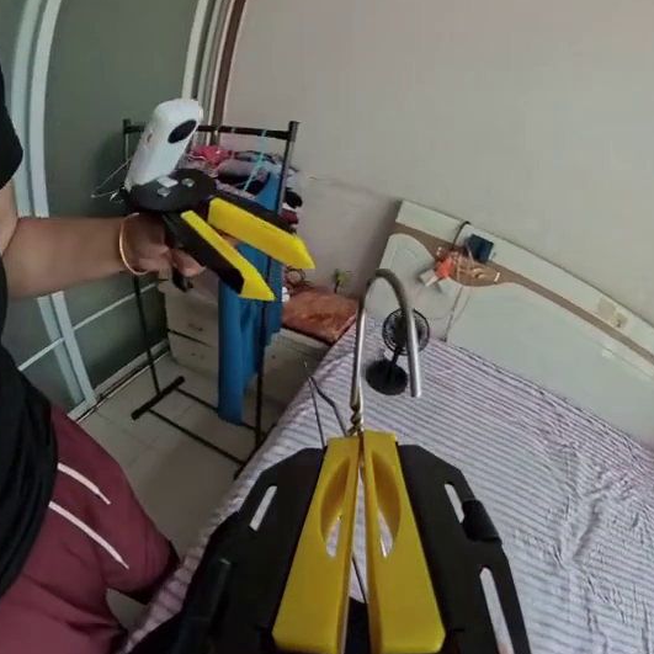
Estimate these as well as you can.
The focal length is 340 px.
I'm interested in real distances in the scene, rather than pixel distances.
distance pixel [175, 531] to pixel [492, 274] ... 2.01 metres
d(pixel [314, 320], pixel [125, 341]) ... 1.41 metres
closer to camera (pixel [125, 341] vs pixel [314, 320]) ... pixel [314, 320]
